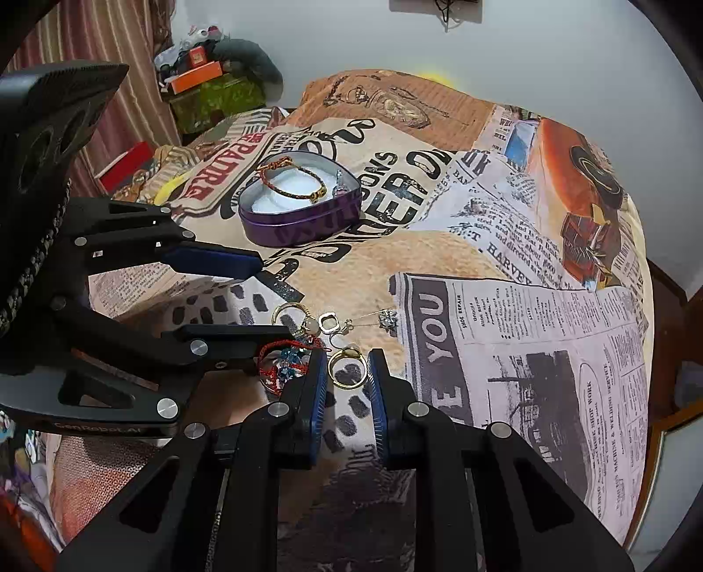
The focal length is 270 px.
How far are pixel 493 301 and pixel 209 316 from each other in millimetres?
173

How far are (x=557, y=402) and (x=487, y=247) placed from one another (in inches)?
4.84

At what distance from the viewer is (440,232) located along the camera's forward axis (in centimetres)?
18.3

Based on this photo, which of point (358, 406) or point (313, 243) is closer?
point (358, 406)

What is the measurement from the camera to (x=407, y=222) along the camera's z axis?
0.23 meters

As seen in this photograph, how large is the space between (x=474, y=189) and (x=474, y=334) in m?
0.20

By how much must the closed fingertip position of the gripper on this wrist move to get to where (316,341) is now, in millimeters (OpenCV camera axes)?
(-14, -12, 2)

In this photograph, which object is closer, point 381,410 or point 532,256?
point 381,410

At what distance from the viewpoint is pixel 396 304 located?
148 mm

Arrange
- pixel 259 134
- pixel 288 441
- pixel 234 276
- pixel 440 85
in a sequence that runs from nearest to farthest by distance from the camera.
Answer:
pixel 288 441 < pixel 234 276 < pixel 259 134 < pixel 440 85

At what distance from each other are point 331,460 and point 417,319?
0.09 meters

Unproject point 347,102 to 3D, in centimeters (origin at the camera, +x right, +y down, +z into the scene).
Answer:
(1.0, -36.1, 43.0)

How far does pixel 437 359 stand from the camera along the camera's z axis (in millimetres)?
129

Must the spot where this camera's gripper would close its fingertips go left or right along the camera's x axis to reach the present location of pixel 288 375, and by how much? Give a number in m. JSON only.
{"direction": "left", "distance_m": 0.025}

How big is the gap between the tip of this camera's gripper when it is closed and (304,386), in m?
0.04

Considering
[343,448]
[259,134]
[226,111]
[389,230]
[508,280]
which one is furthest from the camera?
[226,111]

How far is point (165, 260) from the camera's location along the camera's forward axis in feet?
0.39

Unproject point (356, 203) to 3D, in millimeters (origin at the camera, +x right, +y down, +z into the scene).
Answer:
(11, -72, 216)

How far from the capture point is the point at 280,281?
150 millimetres

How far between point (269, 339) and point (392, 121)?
437 millimetres

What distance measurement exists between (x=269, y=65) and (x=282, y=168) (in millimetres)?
1506

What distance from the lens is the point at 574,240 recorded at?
276 mm

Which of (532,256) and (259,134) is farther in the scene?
(259,134)

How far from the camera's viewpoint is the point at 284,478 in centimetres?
8.6

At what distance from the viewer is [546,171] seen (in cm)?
37.0

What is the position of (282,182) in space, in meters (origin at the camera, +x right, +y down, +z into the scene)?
(-0.055, -0.098, 0.228)

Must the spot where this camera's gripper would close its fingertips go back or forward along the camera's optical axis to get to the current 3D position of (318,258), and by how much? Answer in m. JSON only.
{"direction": "forward", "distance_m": 0.035}
